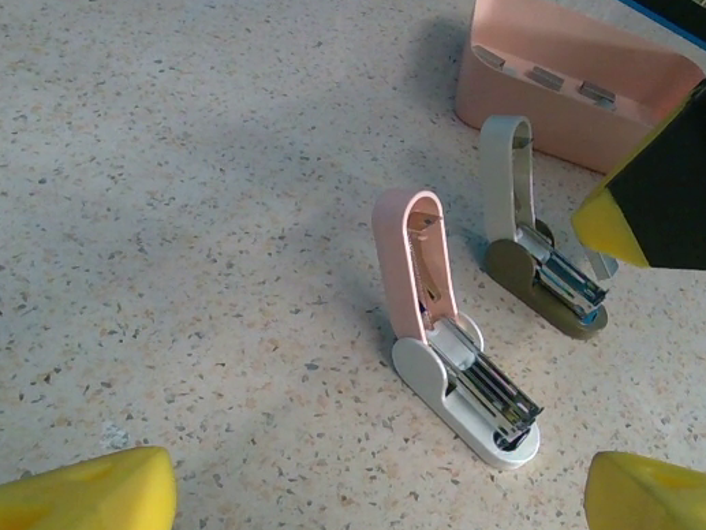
If I'm looking through this camera, how far away is the pink tray seen at x=549, y=127?
about 0.328 metres
If I'm looking through this camera, how far away is the surface at x=30, y=122?
about 0.256 metres
If I'm looking through this camera, how far away is the surface at x=336, y=294?
about 0.233 metres
If I'm looking through this camera, how far away is the surface at x=490, y=277?
about 0.262 metres
If I'm looking through this camera, how far away is the surface at x=179, y=338?
about 0.203 metres
If I'm looking through this camera, how far away is the surface at x=697, y=78?
about 0.387 metres
what depth is the surface at x=343, y=152 at
about 0.296 metres
